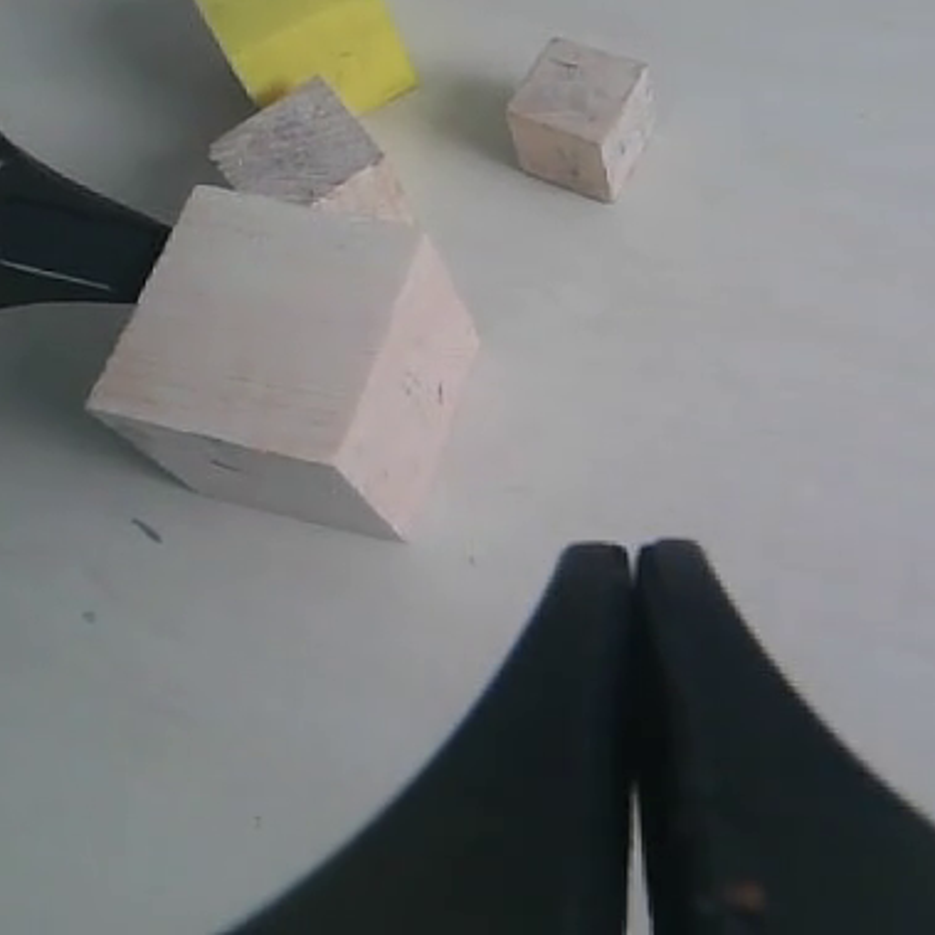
Width of the smallest bare wood cube at (580, 119) please. A rough figure will do. Spell it out.
Answer: Two inches.
Need the farther of the smaller bare wood cube at (302, 151) and the large pale wood cube at (289, 361) from the camera.
Answer: The smaller bare wood cube.
10 inches wide hole, the large pale wood cube at (289, 361) pass or not
Yes or no?
Answer: Yes.
